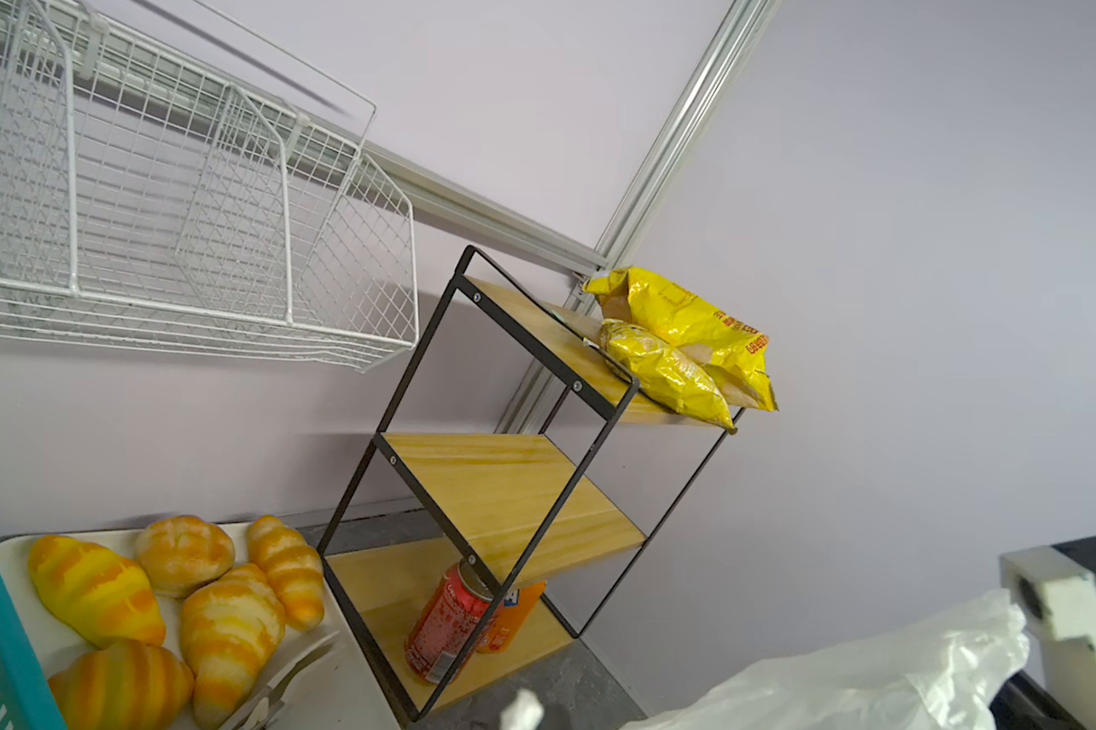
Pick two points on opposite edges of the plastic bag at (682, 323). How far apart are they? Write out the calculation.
Actual span: about 20.0 cm
Endpoints: (610, 273), (772, 387)
Span in pixels = sqrt((772 - 610)^2 + (387 - 273)^2) = 198 px
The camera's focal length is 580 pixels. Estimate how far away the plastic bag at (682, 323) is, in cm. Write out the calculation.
Depth = focal length * actual span / span in pixels = 580 * 20.0 / 198 = 58.6 cm
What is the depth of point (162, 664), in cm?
41.8
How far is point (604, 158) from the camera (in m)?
0.732
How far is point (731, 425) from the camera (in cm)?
47.0
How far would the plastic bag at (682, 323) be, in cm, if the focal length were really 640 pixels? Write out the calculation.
Depth = focal length * actual span / span in pixels = 640 * 20.0 / 198 = 64.6 cm
